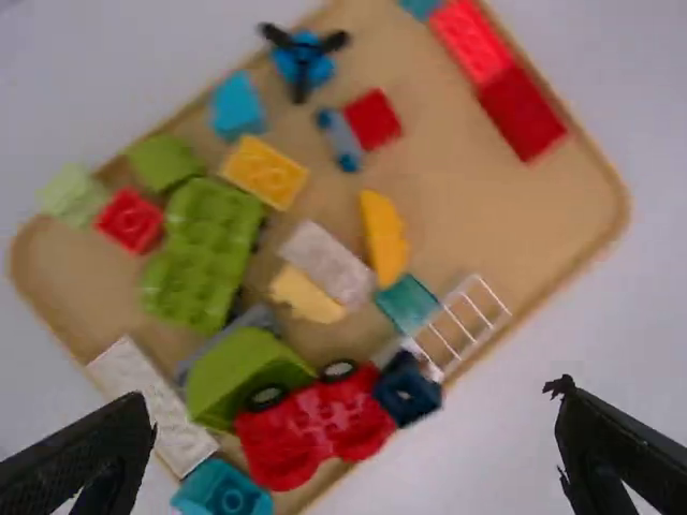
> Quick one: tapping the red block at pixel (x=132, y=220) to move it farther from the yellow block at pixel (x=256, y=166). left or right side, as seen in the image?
right
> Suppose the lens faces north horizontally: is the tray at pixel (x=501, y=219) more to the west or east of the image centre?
east
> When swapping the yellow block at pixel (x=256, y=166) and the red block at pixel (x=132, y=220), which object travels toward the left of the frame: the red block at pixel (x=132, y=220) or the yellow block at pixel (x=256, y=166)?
the yellow block
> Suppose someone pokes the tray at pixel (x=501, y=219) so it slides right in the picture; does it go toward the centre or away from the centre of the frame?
away from the centre
